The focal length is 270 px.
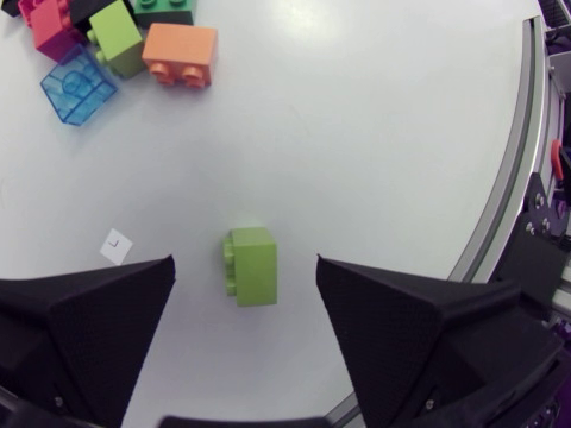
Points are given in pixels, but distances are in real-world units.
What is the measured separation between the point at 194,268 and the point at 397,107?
6.33 inches

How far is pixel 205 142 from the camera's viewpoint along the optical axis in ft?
0.437

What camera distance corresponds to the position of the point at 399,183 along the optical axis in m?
0.166

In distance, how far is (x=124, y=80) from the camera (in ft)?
0.379

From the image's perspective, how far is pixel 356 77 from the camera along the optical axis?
14.6 cm

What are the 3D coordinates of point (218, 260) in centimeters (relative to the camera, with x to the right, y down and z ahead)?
(-3.7, 2.7, 14.7)

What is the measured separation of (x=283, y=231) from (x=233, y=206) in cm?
3.2

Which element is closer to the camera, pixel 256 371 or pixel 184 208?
pixel 184 208

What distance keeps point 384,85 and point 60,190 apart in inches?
8.35

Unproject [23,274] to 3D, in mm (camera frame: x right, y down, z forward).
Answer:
(-177, 48, 116)

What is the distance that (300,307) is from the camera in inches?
6.48

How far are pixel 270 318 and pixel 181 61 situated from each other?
0.495ft

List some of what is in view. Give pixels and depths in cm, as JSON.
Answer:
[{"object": "lime green brick", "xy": [256, 272], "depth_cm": 12.0}]

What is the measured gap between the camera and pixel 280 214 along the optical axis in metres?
0.150

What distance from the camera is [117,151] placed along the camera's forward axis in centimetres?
12.2

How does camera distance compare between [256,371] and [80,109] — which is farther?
[256,371]

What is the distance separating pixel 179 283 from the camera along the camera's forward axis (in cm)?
14.4
